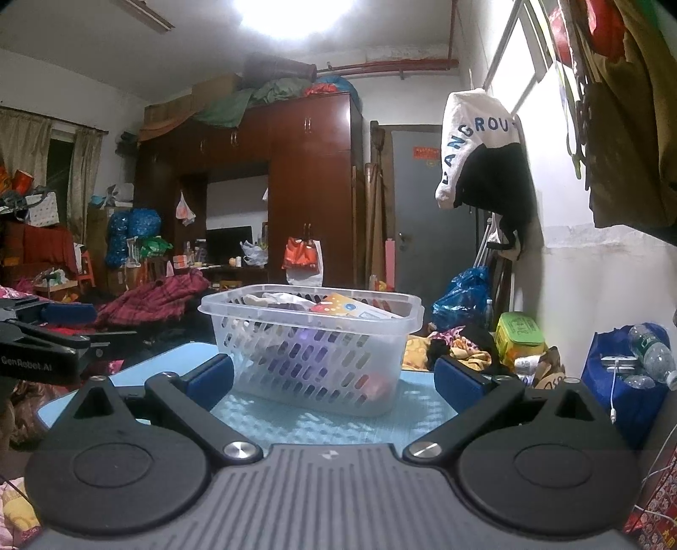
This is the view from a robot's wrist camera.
### Need to know how much deeper the spot at pixel 358,277 is than the spot at pixel 484,138. Give it in cm. A rough figure will do.
143 cm farther.

### I'd like to know the distance between the spot at 345,307 and the spot at pixel 270,212. Give it in cm. A rough figure will do.
Estimated: 244 cm.

### Determine whether the spot at pixel 423,392 or the spot at pixel 78,366 is closer to the camera.
the spot at pixel 78,366

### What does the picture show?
A cluttered room seen from behind a black gripper, with a filled plastic basket on a light blue table, a tall dark brown cabinet behind it and clothes hanging on the right.

### How much farther off is the spot at pixel 393,17 than the spot at 345,307 in cm? A rough figure will do.
That's about 168 cm.

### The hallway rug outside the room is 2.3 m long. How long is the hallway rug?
2.3 m

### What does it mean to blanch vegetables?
Boil briefly, then cool in ice water

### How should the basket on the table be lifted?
Grip it by the rim on opposite sides and keep it level so that nothing spills out.

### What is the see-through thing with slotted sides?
A plastic basket

